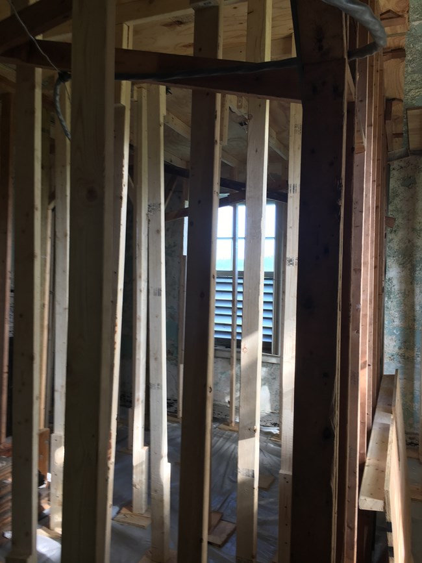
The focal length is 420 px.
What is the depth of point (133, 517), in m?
2.92
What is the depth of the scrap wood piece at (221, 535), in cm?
282.6
